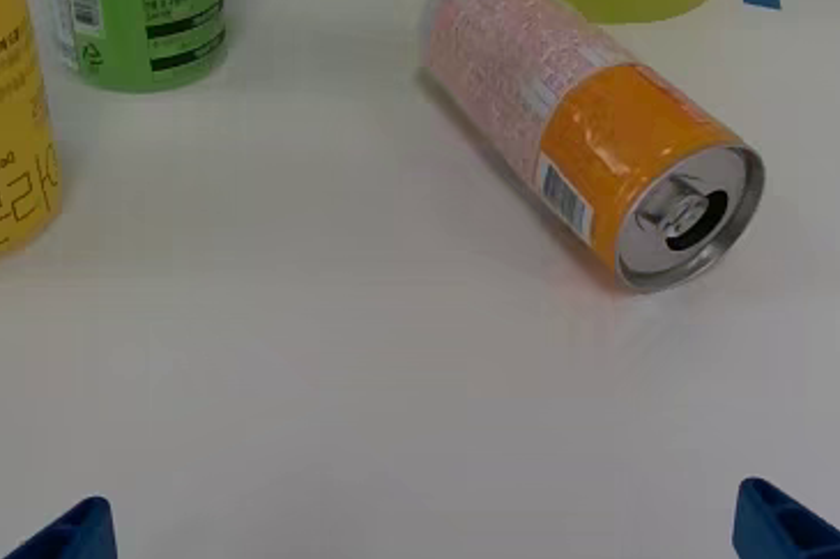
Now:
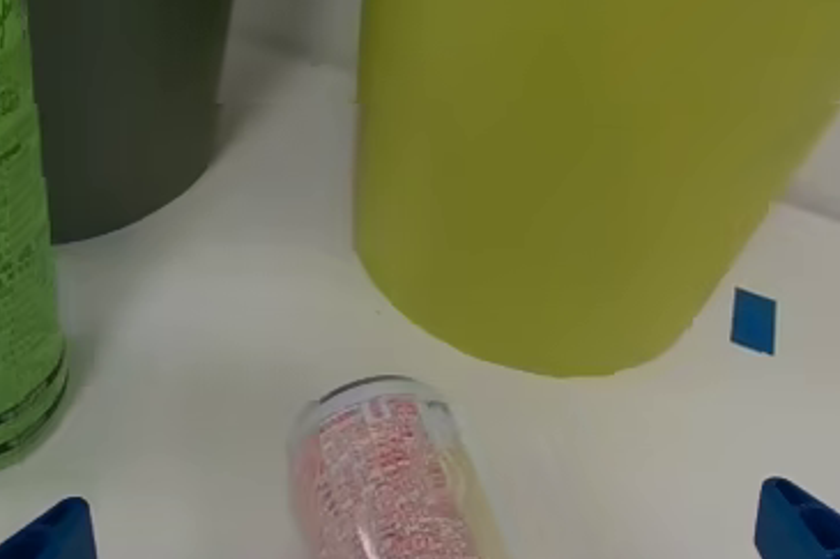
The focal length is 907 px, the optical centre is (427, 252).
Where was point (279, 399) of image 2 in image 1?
[391, 42]
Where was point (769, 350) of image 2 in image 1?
[777, 7]
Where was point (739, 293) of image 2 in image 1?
out of view
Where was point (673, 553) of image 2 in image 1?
[728, 109]
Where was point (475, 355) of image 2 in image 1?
hidden
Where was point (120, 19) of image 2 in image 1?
out of view
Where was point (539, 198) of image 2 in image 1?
out of view
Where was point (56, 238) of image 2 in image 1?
out of view
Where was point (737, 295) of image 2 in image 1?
out of view
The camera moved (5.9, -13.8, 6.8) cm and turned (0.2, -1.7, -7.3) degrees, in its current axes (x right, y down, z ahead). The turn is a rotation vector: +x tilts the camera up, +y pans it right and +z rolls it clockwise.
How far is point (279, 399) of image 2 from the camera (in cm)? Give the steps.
Match in image 1: (391, 42)
Lens distortion: small
Without the rotation = (391, 42) rotated by (-0.2, 1.7, 7.3) degrees = (445, 44)
Disparity in y = 44 - 399 = -355 px
Pixels from centre = 44 - 252 = -208 px
Depth = (focal length * move down - pixels from centre * move ahead) / disparity = (907 * (-13.8) - (-208) * 6.8) / (-355) = (-12516.6 - (-1414.4)) / (-355) = -11102.2 / (-355) = 31.3 cm
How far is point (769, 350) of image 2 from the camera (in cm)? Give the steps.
Match in image 1: (777, 7)
Lens distortion: small
Without the rotation = (777, 7) rotated by (-0.2, 1.7, 7.3) degrees = (836, 56)
Disparity in y = 56 - 350 = -294 px
Pixels from centre = 56 - 252 = -196 px
Depth = (focal length * move down - pixels from centre * move ahead) / disparity = (907 * (-13.8) - (-196) * 6.8) / (-294) = (-12516.6 - (-1332.8)) / (-294) = -11183.8 / (-294) = 38.0 cm
